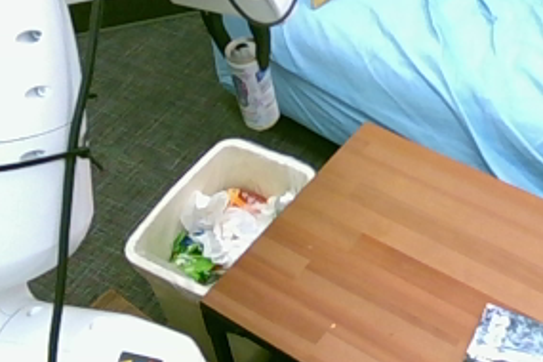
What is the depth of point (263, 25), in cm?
103.9
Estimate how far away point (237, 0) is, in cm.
99.4
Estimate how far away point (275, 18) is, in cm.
98.0
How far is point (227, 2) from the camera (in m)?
1.006
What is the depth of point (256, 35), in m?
1.036
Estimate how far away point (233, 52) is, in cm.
111.5
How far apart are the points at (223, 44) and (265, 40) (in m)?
0.069
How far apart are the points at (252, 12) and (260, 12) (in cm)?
1.3
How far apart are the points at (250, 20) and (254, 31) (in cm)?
1.9
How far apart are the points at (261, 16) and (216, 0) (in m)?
0.073
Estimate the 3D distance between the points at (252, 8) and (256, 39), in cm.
6.1
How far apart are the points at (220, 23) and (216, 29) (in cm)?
1.0
